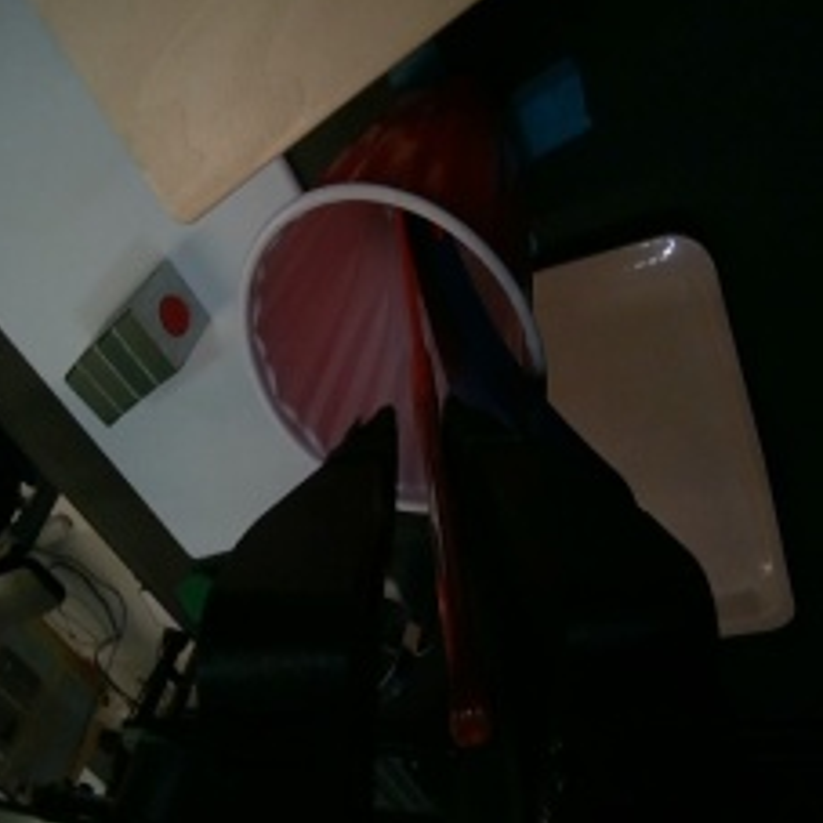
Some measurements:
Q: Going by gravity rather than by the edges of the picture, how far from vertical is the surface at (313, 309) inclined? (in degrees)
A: 5
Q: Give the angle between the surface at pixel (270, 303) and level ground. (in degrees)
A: 83
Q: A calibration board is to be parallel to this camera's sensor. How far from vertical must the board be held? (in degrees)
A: 43
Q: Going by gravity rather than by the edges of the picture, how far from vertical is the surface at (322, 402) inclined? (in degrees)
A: 5
